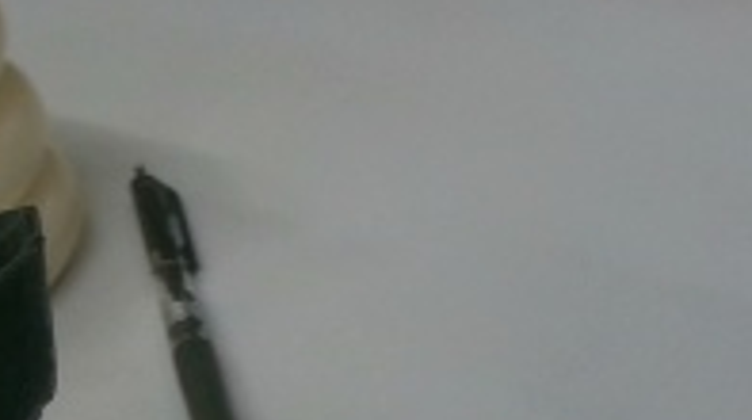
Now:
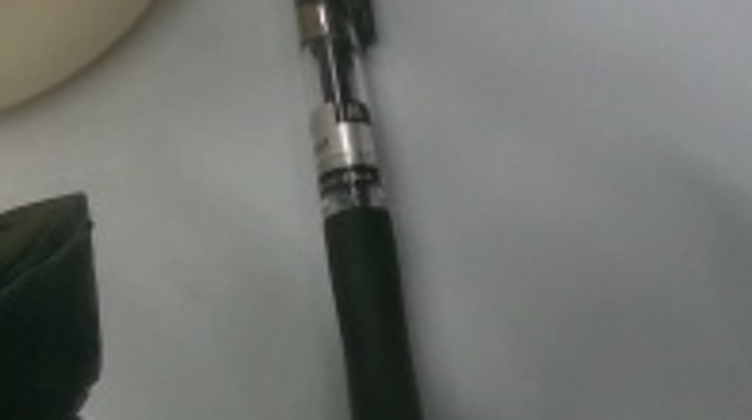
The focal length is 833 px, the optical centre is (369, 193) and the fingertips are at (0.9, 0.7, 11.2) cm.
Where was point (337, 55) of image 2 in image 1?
[172, 271]
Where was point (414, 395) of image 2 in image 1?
out of view
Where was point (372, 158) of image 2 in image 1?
[199, 317]
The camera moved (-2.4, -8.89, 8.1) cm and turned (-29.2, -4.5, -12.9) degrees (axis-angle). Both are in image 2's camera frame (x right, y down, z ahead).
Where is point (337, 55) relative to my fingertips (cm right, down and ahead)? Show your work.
Match in image 1: (172, 271)
Lens distortion: small
With the camera's turn undone = (172, 271) rotated by (29.2, 4.5, 12.9) degrees = (262, -214)
Shift in y = -214 - 55 = -269 px
Pixels from centre = -214 - 193 = -407 px
Depth = (focal length · move down - pixels from centre · move ahead) / shift = (833 · (-8.89) - (-407) · 8.1) / (-269) = (-7405.37 - (-3296.7)) / (-269) = -4108.67 / (-269) = 15.3 cm
Right of the camera = (x - centre x) · depth / focal length = (337 - 369) · 15.3 / 833 = -0.6 cm
Down from the camera = (y - centre y) · depth / focal length = (55 - 193) · 15.3 / 833 = -2.5 cm
Offset = (right, down, depth) - fingertips = (-0.6, -2.5, 15.3) - (0.9, 0.7, 11.2) = (-1.5, -3.2, 4.1) cm
Between the fingers? no
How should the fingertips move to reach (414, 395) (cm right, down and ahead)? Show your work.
Match in image 1: out of view, so can't triangulate
Estimated depth ≈ 13.1 cm
Right of the camera = (x - centre x) · depth / focal length = (414 - 369) · 13.1 / 833 = 0.7 cm
Down from the camera = (y - centre y) · depth / focal length = (395 - 193) · 13.1 / 833 = 3.2 cm
Offset = (right, down, depth) - fingertips = (0.7, 3.2, 13.1) - (0.9, 0.7, 11.2) = (-0.2, 2.5, 1.9) cm
Between the fingers? no
